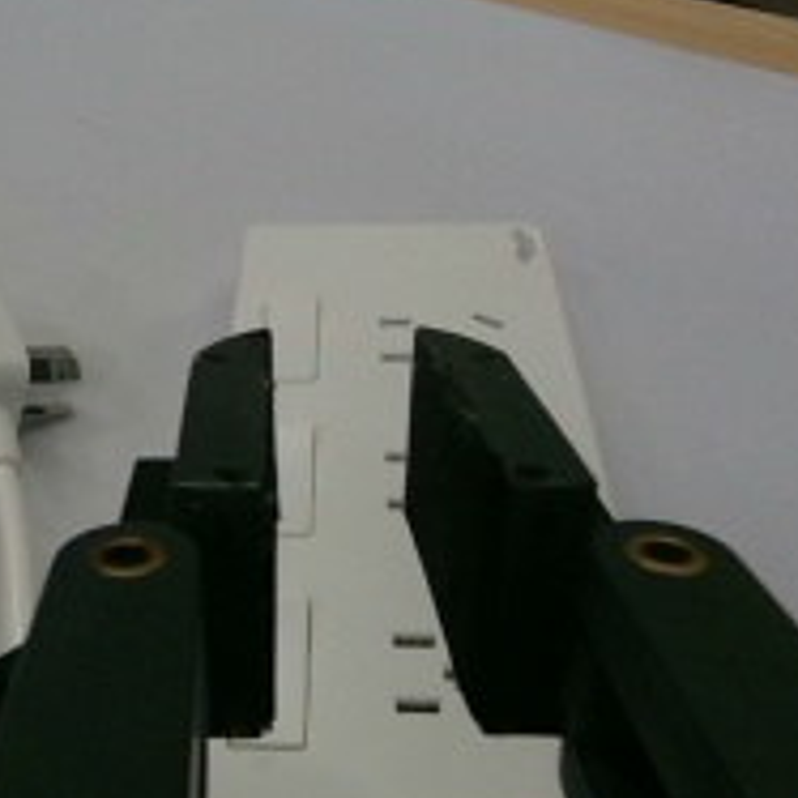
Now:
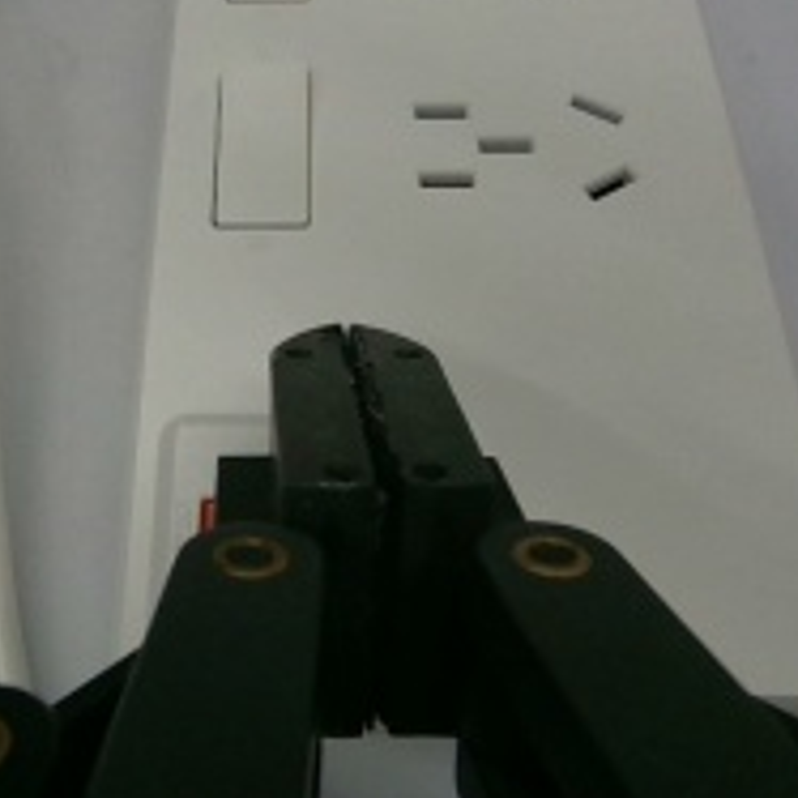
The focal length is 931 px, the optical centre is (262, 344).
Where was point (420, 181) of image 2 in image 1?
[397, 705]
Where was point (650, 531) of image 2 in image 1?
out of view
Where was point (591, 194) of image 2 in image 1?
hidden
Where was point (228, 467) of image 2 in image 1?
on the gripper
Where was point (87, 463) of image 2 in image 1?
out of view
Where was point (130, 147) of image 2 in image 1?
hidden
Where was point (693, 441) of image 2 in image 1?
out of view
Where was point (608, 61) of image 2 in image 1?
hidden
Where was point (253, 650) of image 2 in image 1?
on the gripper
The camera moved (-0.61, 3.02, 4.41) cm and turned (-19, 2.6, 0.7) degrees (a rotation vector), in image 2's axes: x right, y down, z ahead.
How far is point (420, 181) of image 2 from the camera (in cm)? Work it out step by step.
Same point in image 1: (397, 705)
Lens distortion: small
With the camera's turn undone = (397, 705) rotated by (19, -2.6, -0.7) degrees = (349, 377)
Shift in y = 377 - 181 = 196 px
Pixels from centre = 377 - 344 = 33 px
Depth = (focal length × move down - pixels from centre × move ahead) / shift = (931 × 3.02 - 33 × 4.41) / 196 = (2811.62 - 145.53) / 196 = 2666.09 / 196 = 13.6 cm
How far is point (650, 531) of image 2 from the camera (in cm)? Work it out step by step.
Same point in image 1: out of view, so can't triangulate
Depth ≈ 11.0 cm
